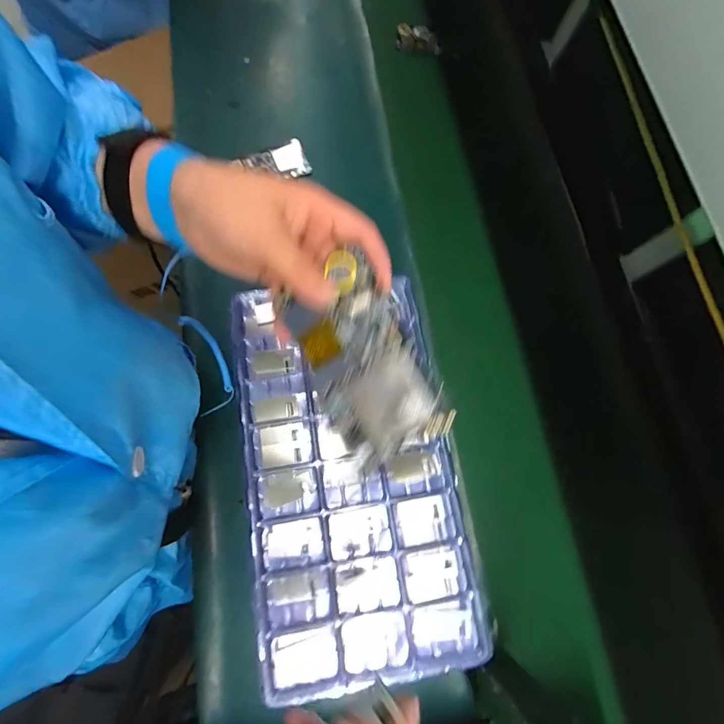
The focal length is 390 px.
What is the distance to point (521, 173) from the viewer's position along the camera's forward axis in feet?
2.205

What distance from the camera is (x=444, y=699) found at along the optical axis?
47.7 centimetres

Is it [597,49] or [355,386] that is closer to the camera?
[355,386]

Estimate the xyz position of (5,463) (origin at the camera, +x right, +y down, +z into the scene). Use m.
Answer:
(-0.152, 0.043, 0.166)

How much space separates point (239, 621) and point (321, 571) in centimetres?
16.6

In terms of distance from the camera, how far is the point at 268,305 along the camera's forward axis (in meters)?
0.429

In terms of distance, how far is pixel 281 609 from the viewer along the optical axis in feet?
1.184

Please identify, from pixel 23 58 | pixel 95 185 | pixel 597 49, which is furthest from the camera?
pixel 597 49

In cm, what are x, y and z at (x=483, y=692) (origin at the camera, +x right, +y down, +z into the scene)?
(12.9, 35.1, 41.5)

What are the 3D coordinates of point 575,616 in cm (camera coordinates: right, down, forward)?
(30.2, 36.0, 55.2)

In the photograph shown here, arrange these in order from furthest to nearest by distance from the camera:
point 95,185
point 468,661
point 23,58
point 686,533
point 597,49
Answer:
1. point 597,49
2. point 686,533
3. point 468,661
4. point 95,185
5. point 23,58

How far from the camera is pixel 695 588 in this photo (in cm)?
55.9

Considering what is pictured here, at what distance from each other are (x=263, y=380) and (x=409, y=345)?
0.229 m

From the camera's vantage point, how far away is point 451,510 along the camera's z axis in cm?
39.0

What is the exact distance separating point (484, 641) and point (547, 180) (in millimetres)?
654

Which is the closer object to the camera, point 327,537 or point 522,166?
point 327,537

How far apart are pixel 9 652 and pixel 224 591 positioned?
0.310 metres

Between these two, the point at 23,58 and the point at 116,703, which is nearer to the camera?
the point at 23,58

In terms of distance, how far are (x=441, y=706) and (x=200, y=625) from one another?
309mm

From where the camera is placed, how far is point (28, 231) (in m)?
0.194

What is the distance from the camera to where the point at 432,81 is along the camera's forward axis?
756 mm

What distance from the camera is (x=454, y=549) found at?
379mm

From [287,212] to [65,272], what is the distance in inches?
4.89
